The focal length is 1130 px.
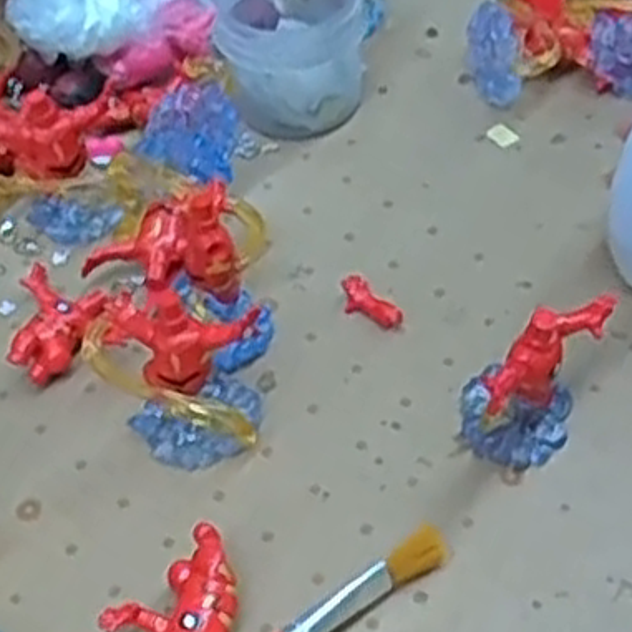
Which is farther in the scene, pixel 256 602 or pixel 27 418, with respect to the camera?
pixel 27 418

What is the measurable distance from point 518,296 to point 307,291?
69 millimetres

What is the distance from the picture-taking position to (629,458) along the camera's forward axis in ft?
1.068

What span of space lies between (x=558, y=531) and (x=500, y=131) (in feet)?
0.540

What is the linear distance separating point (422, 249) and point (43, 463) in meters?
0.143

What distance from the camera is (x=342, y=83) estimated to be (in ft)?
1.386

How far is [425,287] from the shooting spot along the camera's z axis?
1.230 feet

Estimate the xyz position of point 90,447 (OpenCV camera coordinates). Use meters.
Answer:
(-0.069, 0.040, 0.343)

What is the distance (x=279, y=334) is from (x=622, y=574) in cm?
12.9

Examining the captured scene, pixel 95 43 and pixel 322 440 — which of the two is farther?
pixel 95 43

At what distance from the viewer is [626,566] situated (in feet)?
0.995

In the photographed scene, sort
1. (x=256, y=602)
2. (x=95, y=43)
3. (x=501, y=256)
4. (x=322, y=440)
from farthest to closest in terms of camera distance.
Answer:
(x=95, y=43), (x=501, y=256), (x=322, y=440), (x=256, y=602)

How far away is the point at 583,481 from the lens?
12.63 inches

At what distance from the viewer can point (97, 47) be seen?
0.422 meters

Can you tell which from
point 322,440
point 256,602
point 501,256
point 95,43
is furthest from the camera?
point 95,43

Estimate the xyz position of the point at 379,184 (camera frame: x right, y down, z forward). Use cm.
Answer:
(2.2, -4.6, 40.4)

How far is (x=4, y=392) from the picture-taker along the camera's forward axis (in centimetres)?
35.9

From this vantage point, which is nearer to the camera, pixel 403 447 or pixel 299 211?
pixel 403 447

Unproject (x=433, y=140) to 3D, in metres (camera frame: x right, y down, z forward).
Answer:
(0.043, -0.064, 0.418)

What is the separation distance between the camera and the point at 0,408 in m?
0.355

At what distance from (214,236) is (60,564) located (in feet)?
0.346

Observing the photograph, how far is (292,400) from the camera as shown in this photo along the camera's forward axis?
1.145 ft

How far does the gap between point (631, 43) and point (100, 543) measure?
0.252 metres
